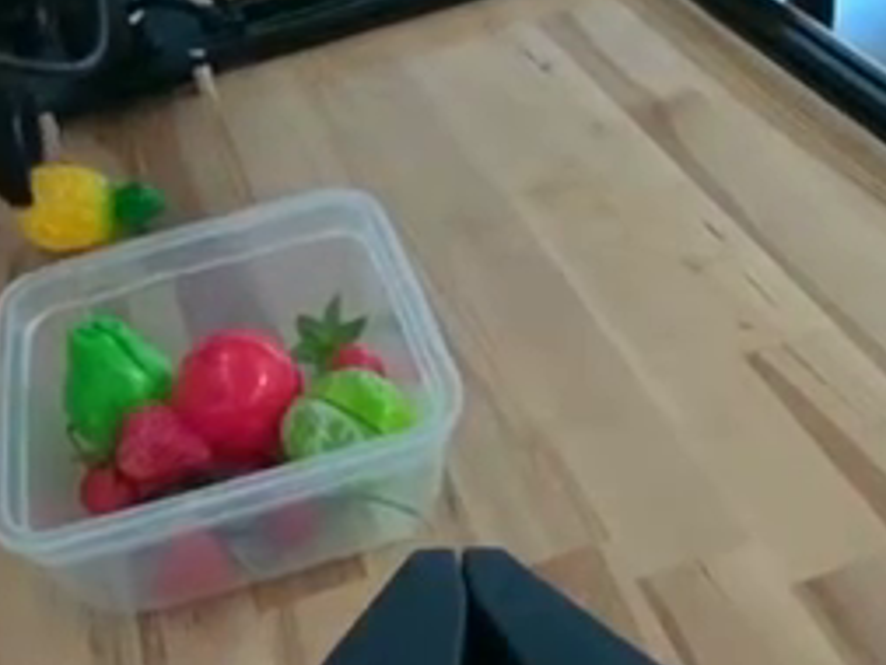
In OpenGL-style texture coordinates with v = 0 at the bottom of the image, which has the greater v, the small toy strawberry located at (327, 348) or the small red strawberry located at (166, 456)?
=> The small toy strawberry.
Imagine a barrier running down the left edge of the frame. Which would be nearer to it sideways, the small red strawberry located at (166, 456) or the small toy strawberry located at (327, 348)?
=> The small red strawberry.
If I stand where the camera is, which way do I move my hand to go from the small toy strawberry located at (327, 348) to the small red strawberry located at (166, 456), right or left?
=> Left.
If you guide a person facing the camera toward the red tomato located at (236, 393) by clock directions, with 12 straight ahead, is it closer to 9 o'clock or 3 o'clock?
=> 3 o'clock.
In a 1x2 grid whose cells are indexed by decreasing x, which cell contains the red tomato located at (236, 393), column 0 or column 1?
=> Column 1.
